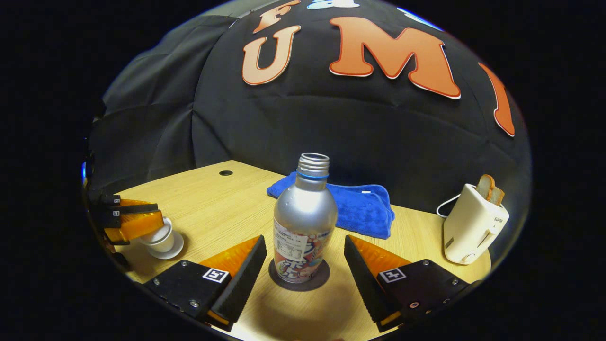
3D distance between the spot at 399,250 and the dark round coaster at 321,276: 16.9cm
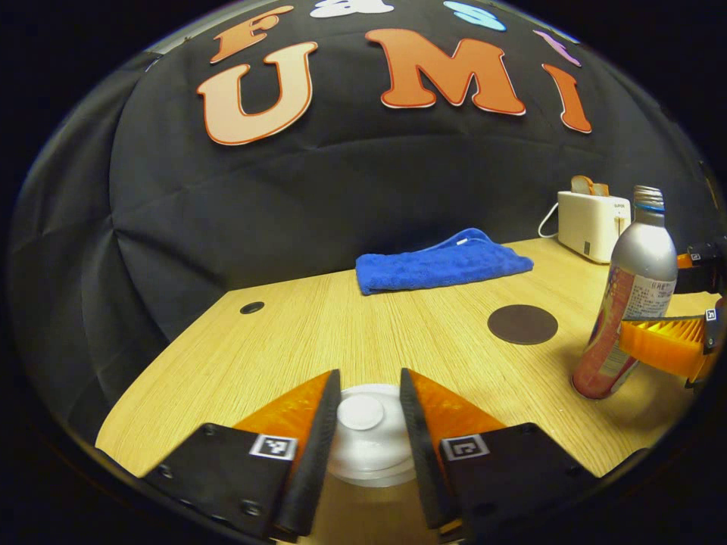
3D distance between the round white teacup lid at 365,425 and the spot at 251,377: 21.8cm
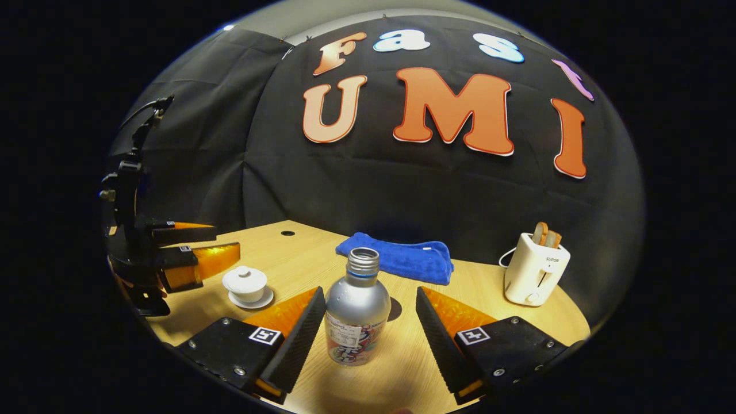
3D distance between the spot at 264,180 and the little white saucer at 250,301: 71.1cm
